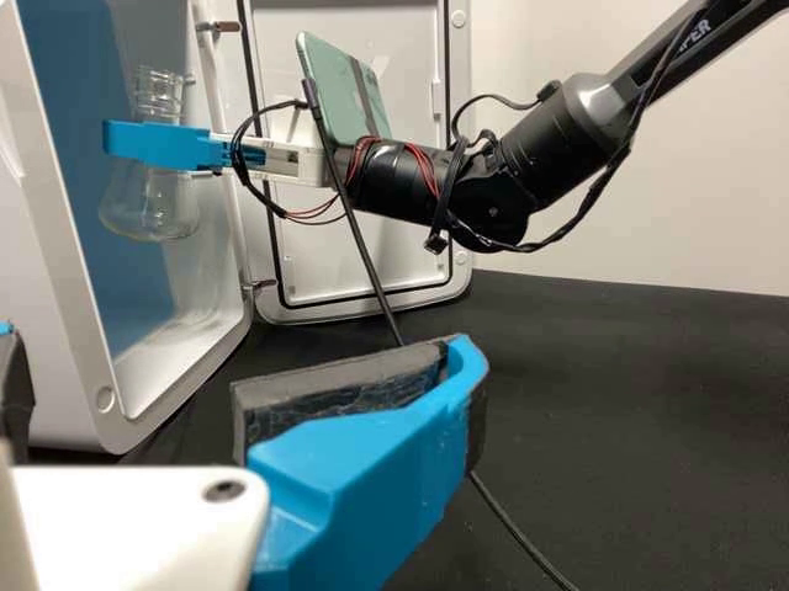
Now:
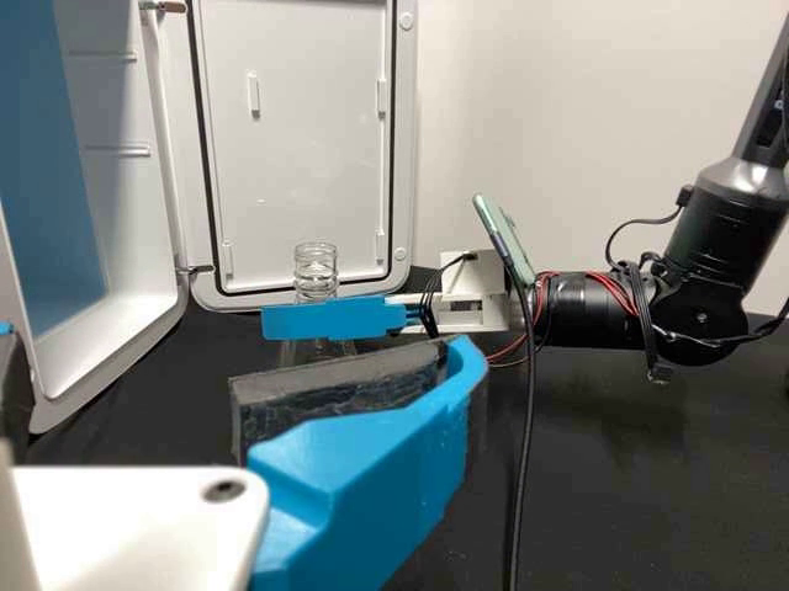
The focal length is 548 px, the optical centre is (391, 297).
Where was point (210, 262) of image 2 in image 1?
[273, 276]
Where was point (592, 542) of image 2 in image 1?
[700, 566]
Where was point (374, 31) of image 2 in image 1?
[426, 32]
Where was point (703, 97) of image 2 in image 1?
[786, 71]
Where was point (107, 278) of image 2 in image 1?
[177, 297]
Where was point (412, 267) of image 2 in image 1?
[474, 270]
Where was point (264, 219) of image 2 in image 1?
[323, 231]
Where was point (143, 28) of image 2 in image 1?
[200, 50]
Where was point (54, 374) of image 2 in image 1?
[133, 395]
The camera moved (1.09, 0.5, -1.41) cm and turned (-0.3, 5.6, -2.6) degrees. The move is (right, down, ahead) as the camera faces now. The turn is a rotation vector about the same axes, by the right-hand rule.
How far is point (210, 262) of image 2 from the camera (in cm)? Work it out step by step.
Same point in image 1: (273, 276)
Lens distortion: small
Corrected for the turn = (273, 276) rotated by (0.3, -5.6, 2.6) degrees = (217, 266)
Parallax in x = 217 - 210 = 7 px, too small to triangulate
Estimated depth ≈ 61.7 cm
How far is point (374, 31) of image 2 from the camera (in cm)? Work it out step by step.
Same point in image 1: (426, 32)
Lens distortion: small
Corrected for the turn = (426, 32) rotated by (0.3, -5.6, 2.6) degrees = (384, 30)
Parallax in x = 384 - 374 = 10 px
Pixels from centre = 384 - 391 = -7 px
Depth = (focal length * move right - pixels from centre * move ahead) / parallax = (548 * 1.09 - (-7) * (-1.41)) / 10 = (597.32 - 9.87) / 10 = 587.45 / 10 = 58.7 cm
